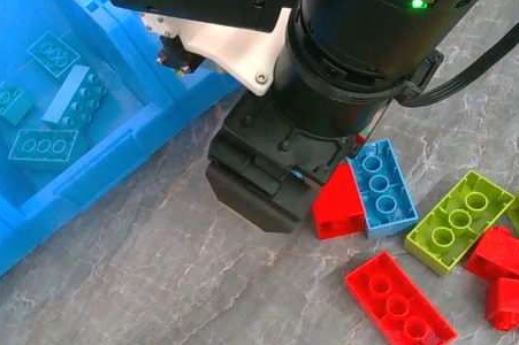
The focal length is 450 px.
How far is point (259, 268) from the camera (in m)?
0.326
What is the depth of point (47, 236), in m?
0.357
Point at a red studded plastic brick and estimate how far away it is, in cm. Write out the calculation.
Pixel: (410, 324)
Edge pixels: (377, 326), (420, 292)
Apparent size = sqrt((420 - 377)**2 + (326 - 292)**2) = 55 px
True size ~ 3.4 cm
Depth = focal length * true size / apparent size = 450 * 3.4 / 55 = 27.8 cm
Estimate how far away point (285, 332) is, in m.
0.302
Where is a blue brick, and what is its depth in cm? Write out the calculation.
Pixel: (390, 209)
Edge pixels: (360, 194), (405, 182)
Apparent size = sqrt((405 - 360)**2 + (194 - 182)**2) = 47 px
True size ~ 3.0 cm
Depth = focal length * true size / apparent size = 450 * 3.0 / 47 = 28.7 cm
